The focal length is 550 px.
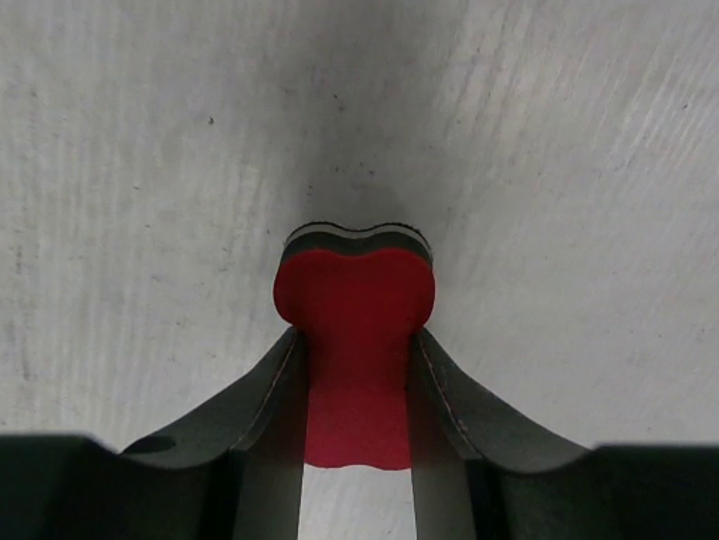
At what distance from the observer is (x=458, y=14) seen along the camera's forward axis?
13.1cm

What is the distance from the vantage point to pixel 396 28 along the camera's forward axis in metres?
0.13

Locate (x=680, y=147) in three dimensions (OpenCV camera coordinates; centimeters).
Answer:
(8.5, -3.3, 14.6)

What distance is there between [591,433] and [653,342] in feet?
0.14

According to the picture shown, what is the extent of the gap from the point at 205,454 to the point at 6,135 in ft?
0.41

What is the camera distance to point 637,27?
13.2cm

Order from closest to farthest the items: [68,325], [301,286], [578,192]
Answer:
1. [301,286]
2. [578,192]
3. [68,325]

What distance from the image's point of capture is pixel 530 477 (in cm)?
4.3

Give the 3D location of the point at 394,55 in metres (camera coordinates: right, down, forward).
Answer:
(0.009, -0.053, 0.136)

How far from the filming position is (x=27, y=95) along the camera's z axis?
5.56 inches

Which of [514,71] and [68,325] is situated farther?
[68,325]

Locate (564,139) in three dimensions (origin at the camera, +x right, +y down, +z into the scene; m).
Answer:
(0.054, -0.034, 0.145)

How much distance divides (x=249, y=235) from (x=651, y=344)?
0.430ft

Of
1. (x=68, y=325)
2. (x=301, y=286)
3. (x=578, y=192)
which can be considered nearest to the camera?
(x=301, y=286)

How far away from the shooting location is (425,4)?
13.1cm

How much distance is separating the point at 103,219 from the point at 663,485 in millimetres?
157

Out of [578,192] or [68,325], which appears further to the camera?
[68,325]

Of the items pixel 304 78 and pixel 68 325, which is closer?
pixel 304 78

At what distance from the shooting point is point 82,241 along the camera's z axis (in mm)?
161

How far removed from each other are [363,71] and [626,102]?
6.8 cm

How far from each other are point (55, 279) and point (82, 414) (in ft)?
0.18

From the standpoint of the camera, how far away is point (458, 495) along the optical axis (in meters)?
0.07

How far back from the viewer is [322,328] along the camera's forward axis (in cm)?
13.5
